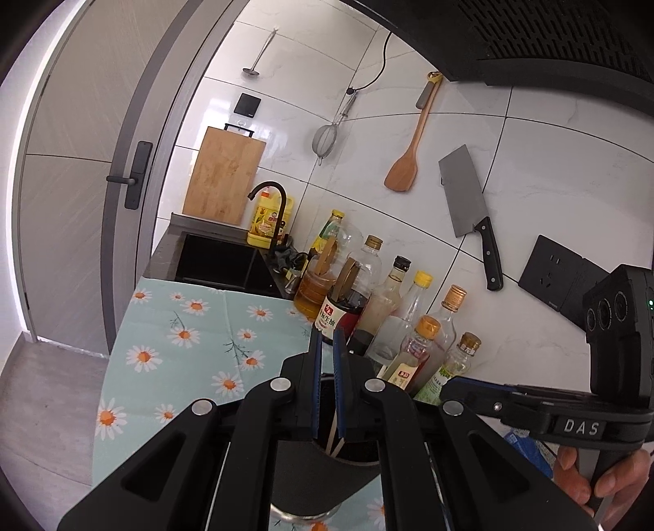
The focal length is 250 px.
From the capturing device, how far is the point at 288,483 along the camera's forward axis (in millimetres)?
164

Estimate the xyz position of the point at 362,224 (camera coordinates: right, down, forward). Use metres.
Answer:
(0.095, -0.136, 0.691)

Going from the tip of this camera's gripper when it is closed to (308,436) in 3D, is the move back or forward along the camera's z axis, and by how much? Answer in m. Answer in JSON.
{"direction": "back", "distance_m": 0.063}

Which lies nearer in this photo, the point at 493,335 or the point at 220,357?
the point at 493,335

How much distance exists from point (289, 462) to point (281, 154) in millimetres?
1048

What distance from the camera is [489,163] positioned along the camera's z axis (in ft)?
1.239

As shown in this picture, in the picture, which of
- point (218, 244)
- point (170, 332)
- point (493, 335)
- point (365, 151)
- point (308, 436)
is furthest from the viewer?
point (218, 244)

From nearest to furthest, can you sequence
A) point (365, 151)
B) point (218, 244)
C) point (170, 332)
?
point (170, 332) → point (365, 151) → point (218, 244)

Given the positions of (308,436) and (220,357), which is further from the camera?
(220,357)

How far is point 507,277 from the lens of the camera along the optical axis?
1.107ft

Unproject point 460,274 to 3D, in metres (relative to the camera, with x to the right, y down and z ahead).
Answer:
(0.241, 0.002, 0.420)

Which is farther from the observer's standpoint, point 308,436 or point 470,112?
point 470,112

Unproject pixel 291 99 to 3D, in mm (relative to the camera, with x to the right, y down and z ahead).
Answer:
(-153, -723, 858)

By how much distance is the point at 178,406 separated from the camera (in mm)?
266

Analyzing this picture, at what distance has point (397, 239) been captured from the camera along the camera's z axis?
1.877 ft

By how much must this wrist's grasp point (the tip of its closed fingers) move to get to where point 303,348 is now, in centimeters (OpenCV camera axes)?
(-5.4, 12.5, 39.0)

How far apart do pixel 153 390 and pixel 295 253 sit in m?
0.717

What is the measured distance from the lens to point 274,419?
6.8 cm

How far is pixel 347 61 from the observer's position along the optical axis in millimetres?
849

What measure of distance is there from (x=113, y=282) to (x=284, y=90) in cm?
115.0

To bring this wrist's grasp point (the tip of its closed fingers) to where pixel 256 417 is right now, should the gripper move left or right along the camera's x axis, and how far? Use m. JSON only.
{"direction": "left", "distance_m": 0.021}

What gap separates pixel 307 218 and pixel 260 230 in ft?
0.667

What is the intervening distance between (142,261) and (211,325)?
0.748 metres

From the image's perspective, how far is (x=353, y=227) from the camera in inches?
28.61

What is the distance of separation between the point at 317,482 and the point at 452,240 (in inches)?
17.59

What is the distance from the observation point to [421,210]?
0.519 m

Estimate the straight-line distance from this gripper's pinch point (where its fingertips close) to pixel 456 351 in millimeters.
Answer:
307
